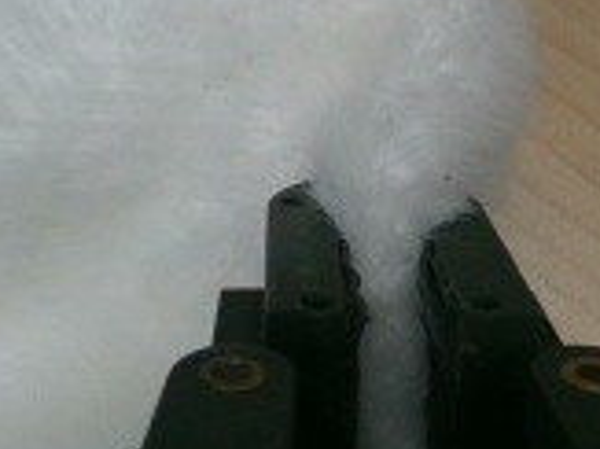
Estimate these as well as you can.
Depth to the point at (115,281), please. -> About 127 mm
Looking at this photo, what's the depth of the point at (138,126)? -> About 129 mm
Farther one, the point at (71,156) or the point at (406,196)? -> The point at (71,156)
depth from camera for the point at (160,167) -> About 130 mm
